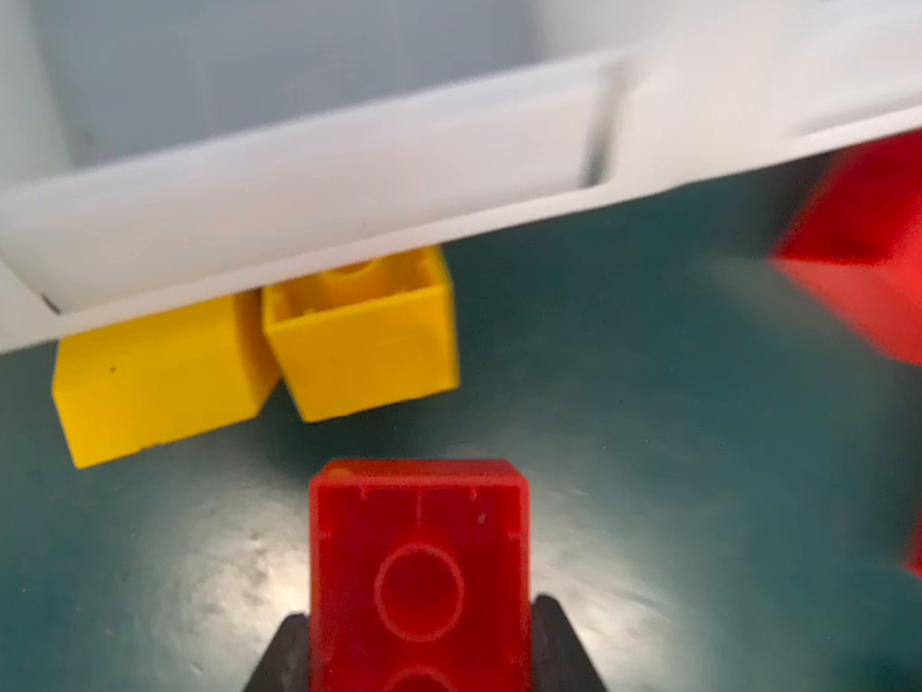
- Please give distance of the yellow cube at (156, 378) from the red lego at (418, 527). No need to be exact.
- Straight line: 2 inches.
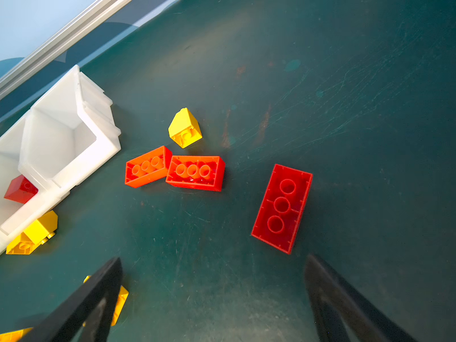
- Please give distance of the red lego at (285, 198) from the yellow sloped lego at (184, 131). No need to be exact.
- Straight line: 6 inches.
